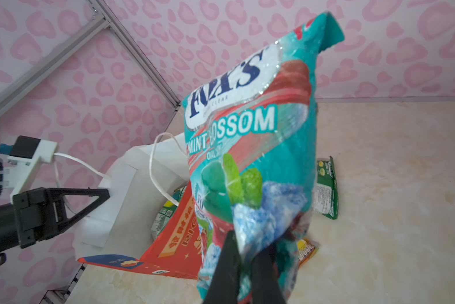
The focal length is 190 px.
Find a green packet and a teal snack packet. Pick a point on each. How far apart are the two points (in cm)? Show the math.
Green packet: at (324, 194), depth ≈ 43.3 cm
Teal snack packet: at (249, 113), depth ≈ 8.4 cm
Difference across the image ≈ 22.7 cm
Depth difference = 43.3 − 8.4 = 34.9 cm
Straight-line distance = √(difference across the image² + depth difference²) = √(22.7² + 34.9²) = 41.6 cm
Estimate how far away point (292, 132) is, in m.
0.075
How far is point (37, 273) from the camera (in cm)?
55.8
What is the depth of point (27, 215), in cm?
25.1
